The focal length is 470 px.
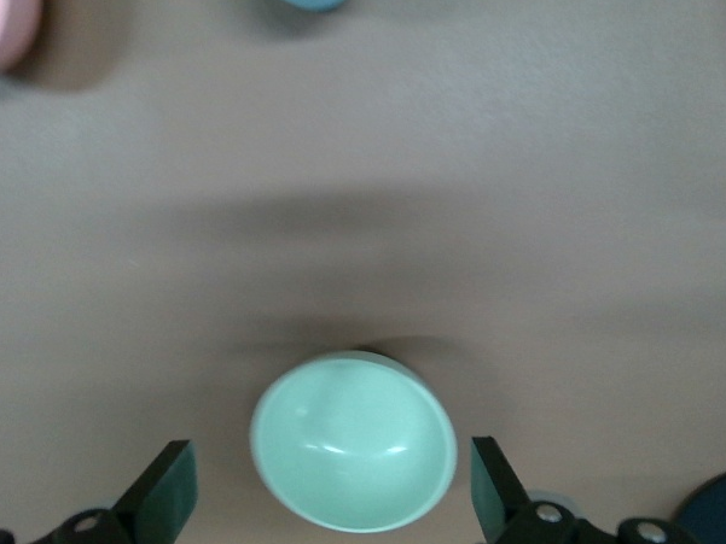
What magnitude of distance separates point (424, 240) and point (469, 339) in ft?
0.26

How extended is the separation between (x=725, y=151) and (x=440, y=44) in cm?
18.3

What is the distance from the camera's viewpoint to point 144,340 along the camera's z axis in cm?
36.3

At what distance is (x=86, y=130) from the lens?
32.3 cm

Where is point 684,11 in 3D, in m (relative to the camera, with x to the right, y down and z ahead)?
(0.181, -0.147, 0.261)

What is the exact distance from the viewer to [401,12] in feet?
0.92

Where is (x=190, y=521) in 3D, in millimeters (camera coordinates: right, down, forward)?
(-151, 219, 406)

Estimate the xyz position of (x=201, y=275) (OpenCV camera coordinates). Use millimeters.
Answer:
(-118, 3, 342)

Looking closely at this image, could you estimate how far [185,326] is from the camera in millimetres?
355

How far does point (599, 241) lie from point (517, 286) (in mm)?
59

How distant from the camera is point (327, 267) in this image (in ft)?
1.08

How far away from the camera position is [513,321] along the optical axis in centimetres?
32.2

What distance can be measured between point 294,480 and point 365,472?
0.179ft

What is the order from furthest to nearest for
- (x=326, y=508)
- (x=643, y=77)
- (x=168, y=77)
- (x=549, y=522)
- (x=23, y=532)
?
(x=23, y=532), (x=326, y=508), (x=168, y=77), (x=643, y=77), (x=549, y=522)

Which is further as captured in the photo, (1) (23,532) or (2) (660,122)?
(1) (23,532)

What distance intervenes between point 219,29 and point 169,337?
22.1 centimetres

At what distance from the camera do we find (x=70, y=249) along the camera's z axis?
0.35 m

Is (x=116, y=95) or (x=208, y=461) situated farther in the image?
(x=208, y=461)

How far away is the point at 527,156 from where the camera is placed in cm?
29.2

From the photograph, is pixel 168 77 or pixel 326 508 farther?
pixel 326 508

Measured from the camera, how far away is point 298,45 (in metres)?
0.29

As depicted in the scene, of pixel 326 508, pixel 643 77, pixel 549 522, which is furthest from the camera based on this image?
pixel 326 508

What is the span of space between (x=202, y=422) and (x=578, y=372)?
29.0 cm
